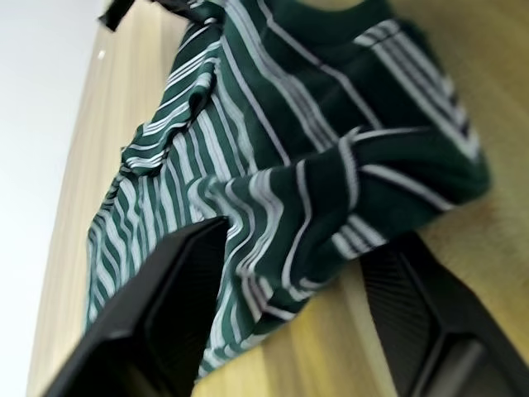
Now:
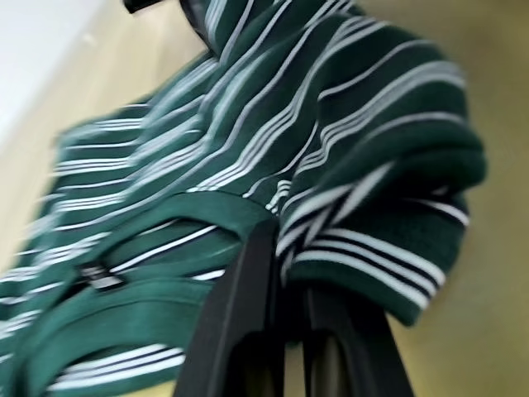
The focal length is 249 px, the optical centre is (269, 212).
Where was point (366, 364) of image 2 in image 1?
on the gripper
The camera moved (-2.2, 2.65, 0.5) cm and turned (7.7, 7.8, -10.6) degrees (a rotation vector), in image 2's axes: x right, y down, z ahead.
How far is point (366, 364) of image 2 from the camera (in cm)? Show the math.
Same point in image 1: it moves with the camera, so can't triangulate
Depth by eye ≈ 4.7 cm
